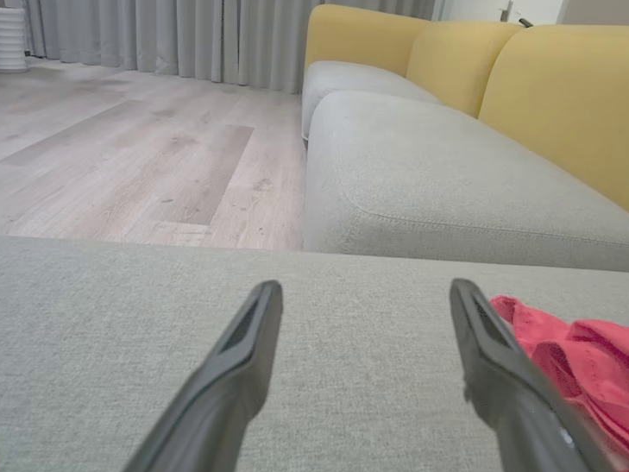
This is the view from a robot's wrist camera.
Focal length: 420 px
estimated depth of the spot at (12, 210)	1.2 m.
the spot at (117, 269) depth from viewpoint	0.3 m.
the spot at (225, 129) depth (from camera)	2.2 m.
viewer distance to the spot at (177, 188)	1.4 m.
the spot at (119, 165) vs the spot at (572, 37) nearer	The spot at (572, 37).
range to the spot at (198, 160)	1.7 m.
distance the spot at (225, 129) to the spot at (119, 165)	0.7 m.
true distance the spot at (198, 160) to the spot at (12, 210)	0.7 m.
